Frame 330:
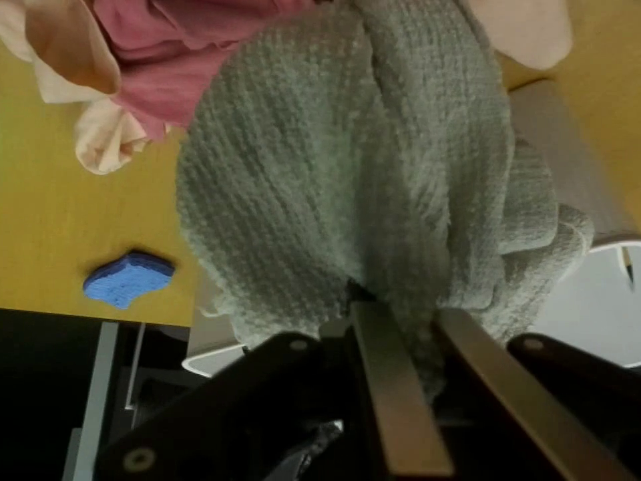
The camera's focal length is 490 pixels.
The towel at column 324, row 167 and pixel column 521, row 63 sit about 30.6 cm from each other.
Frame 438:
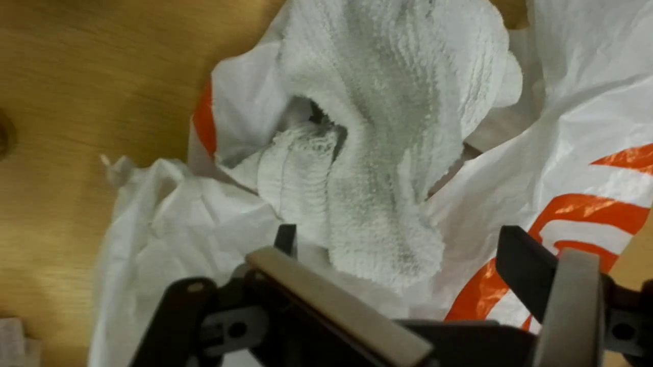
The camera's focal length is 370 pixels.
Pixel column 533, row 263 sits 13.5 cm from the camera.
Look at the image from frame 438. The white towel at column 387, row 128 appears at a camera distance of 21.4 cm.
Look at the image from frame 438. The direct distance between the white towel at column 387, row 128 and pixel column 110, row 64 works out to 16.7 cm.
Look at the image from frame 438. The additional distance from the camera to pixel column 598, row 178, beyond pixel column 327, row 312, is 15.2 cm.
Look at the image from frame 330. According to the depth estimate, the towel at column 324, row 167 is 13.7 cm from the camera.
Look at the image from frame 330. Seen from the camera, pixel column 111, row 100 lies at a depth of 33.6 cm.
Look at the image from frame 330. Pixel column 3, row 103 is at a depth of 37.9 cm.
